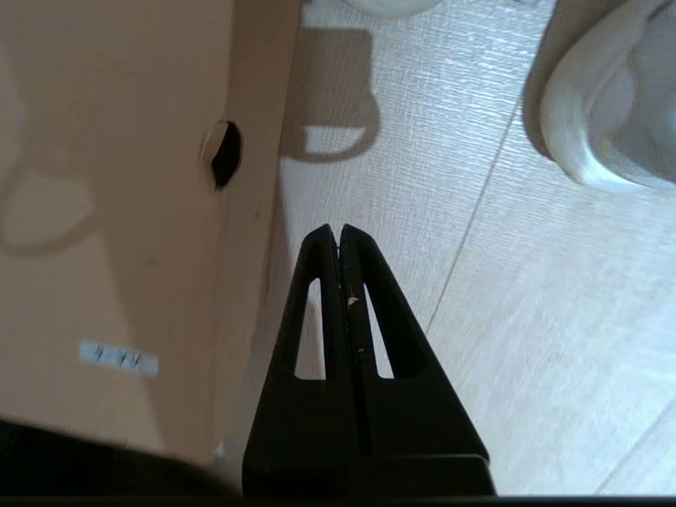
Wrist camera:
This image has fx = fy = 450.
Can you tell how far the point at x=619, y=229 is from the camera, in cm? About 31.6 centimeters.
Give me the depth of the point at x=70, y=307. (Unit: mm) About 189 millimeters.
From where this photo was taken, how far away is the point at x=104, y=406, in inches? About 8.2 inches.
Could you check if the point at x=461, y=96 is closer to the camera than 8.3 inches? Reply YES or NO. NO.
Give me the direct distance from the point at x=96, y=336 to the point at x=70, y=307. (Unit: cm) About 1.7 centimeters.
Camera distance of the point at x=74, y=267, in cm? About 18.1 centimeters.
